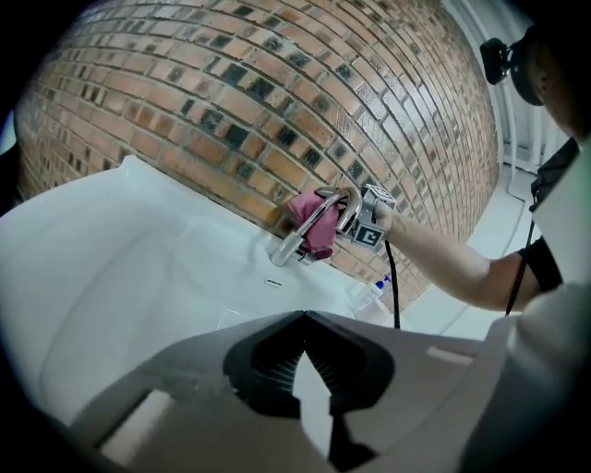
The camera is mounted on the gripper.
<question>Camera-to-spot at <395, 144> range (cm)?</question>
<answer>32.8 centimetres.</answer>
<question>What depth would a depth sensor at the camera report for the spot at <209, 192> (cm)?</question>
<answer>31.5 centimetres.</answer>
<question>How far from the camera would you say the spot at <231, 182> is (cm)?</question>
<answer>31.6 centimetres.</answer>
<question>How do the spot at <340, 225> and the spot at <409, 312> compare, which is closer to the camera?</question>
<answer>The spot at <340, 225>.</answer>
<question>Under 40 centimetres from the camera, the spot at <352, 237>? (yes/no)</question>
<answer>Yes.</answer>
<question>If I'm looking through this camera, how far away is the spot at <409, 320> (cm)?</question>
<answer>94.4 centimetres.</answer>
